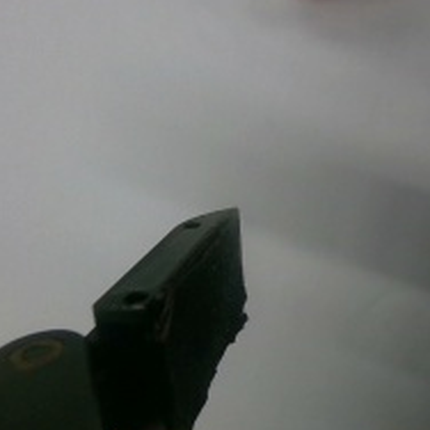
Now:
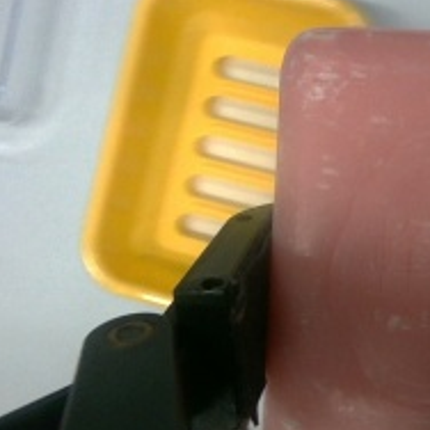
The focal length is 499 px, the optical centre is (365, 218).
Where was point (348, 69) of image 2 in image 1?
moved
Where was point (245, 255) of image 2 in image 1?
on the gripper
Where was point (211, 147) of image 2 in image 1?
out of view
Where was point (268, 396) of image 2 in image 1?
on the gripper
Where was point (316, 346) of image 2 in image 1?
moved
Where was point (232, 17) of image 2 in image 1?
out of view
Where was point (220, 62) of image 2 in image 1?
out of view
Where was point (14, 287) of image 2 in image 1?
out of view
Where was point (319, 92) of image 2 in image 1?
moved
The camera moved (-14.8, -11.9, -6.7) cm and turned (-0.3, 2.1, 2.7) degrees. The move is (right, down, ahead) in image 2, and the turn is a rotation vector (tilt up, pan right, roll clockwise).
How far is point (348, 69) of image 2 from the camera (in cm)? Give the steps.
Match in image 1: it moved, so can't triangulate
Depth by eye ≈ 6.9 cm
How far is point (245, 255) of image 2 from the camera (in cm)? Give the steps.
Match in image 1: it moves with the camera, so can't triangulate
Depth by eye ≈ 7.1 cm
